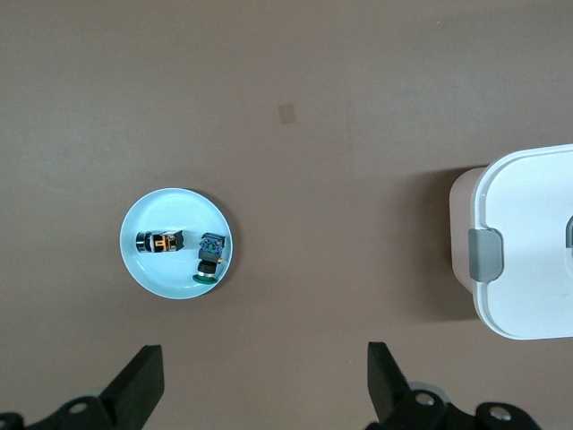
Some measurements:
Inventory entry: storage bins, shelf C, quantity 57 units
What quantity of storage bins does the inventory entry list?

The entry lists 57 units.

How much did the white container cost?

I can't tell its price from the photo.

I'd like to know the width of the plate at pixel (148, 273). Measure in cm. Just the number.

18.4

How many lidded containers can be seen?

One

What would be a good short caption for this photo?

Small toys on a light blue plate

